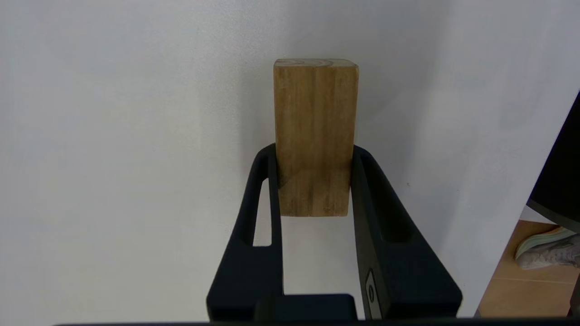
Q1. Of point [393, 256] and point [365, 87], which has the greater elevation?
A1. point [393, 256]

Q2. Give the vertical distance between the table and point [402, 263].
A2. 7.3cm

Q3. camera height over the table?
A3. 12.6cm

